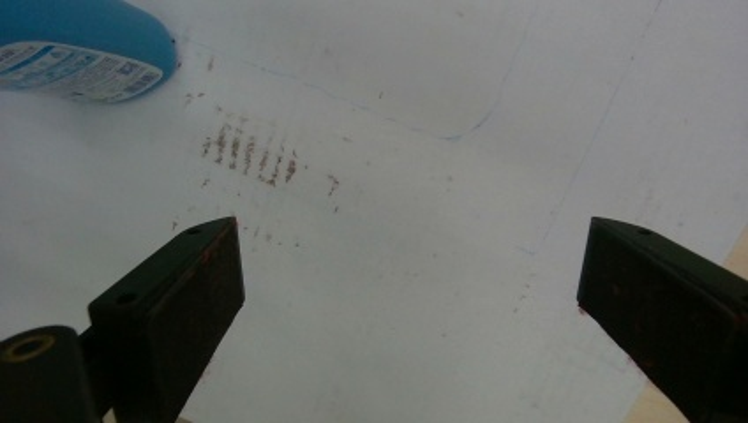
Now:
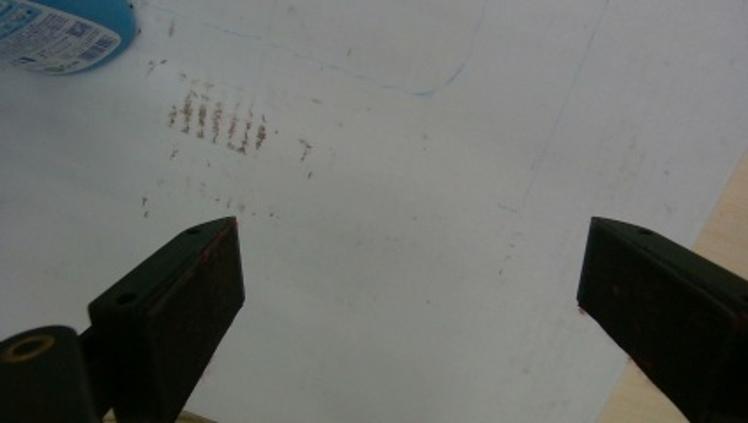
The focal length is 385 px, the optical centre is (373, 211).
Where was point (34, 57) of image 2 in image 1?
[84, 92]
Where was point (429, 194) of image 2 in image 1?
[450, 233]
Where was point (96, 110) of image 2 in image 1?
[133, 137]
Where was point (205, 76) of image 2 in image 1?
[240, 110]
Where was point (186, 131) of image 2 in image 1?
[218, 161]
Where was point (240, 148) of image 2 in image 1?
[270, 181]
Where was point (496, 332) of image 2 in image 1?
[509, 367]
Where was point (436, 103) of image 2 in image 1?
[462, 147]
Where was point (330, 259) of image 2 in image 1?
[352, 290]
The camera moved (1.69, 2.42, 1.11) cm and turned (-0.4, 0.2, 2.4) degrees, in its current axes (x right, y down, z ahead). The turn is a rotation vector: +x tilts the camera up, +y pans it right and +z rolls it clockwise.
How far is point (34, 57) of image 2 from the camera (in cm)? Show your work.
In image 1: (84, 92)
Lens distortion: small
Corrected for the turn = (84, 92) rotated by (0.4, -0.2, -2.4) degrees = (76, 101)
Shift in y = 101 - 57 = 44 px
Pixels from centre = 101 - 211 = -110 px
Depth = (focal length × move down - pixels from centre × move ahead) / shift = (385 × 2.42 - (-110) × 1.11) / 44 = (931.7 - (-122.1)) / 44 = 1053.8 / 44 = 23.9 cm
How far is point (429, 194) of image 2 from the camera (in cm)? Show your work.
In image 1: (450, 233)
Lens distortion: small
Corrected for the turn = (450, 233) rotated by (0.4, -0.2, -2.4) degrees = (449, 227)
Shift in y = 227 - 194 = 33 px
Pixels from centre = 227 - 211 = 16 px
Depth = (focal length × move down - pixels from centre × move ahead) / shift = (385 × 2.42 - 16 × 1.11) / 33 = (931.7 - 17.76) / 33 = 913.94 / 33 = 27.7 cm
